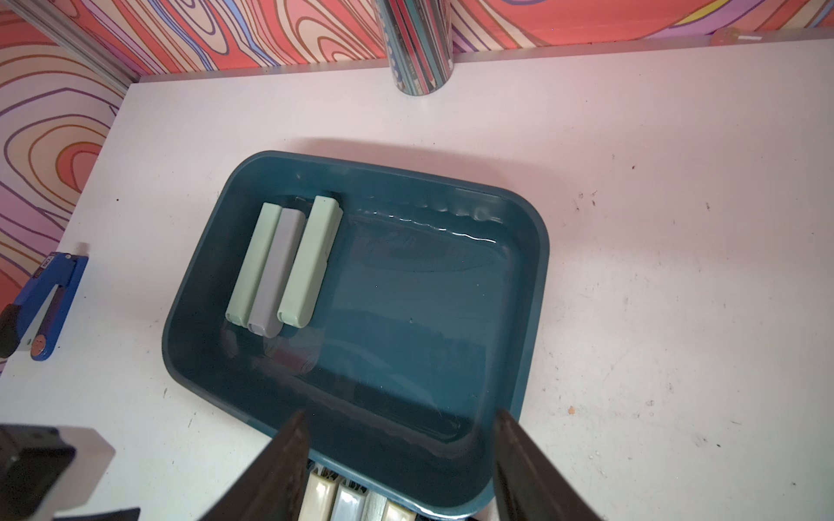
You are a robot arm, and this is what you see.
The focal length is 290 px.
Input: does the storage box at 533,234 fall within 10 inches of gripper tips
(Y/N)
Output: Y
